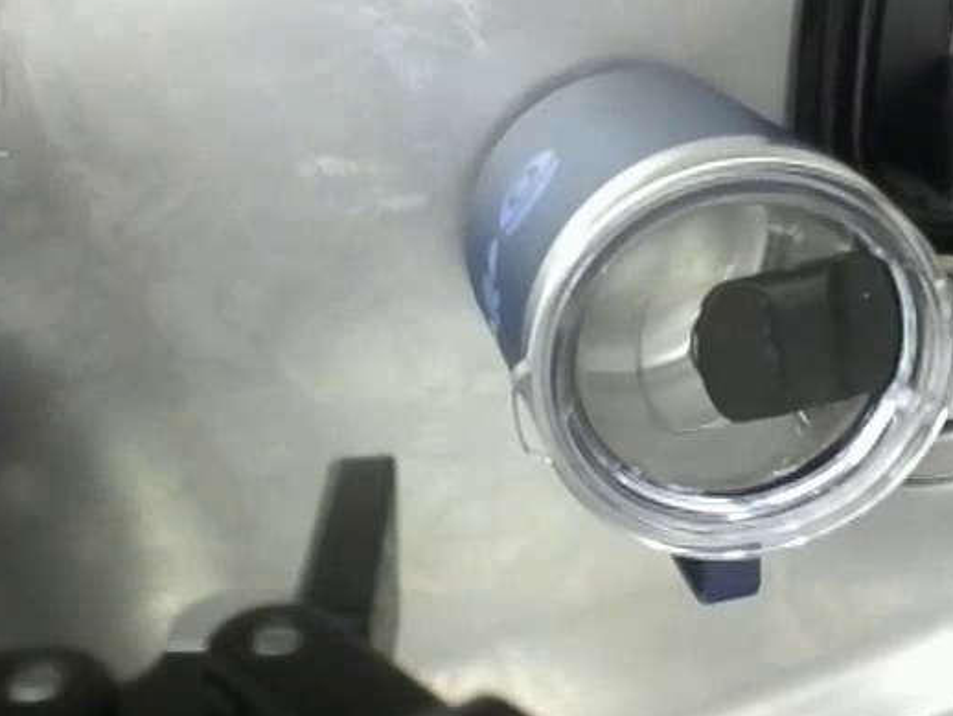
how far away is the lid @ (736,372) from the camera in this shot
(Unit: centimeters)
30 centimetres
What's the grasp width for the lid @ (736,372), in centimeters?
9 centimetres
